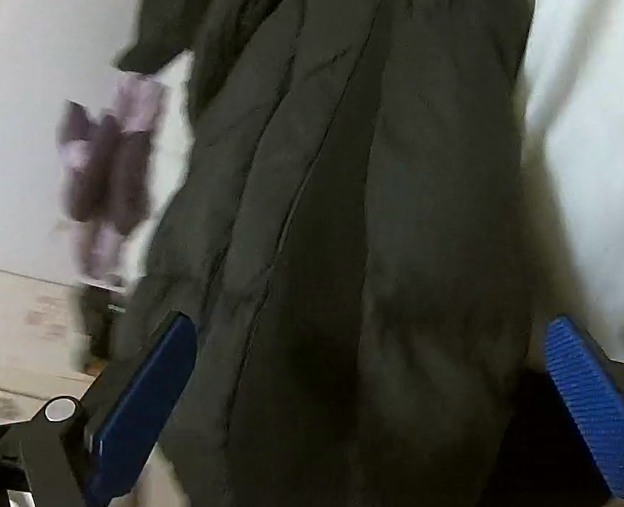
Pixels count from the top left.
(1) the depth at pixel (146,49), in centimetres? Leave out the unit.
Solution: 89.9
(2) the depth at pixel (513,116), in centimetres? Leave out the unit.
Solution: 12.3
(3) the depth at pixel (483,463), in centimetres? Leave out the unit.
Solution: 10.5
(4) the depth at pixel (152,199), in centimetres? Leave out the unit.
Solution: 76.9
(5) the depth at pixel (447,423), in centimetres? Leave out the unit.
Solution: 10.8
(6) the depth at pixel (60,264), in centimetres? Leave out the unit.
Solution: 104.9
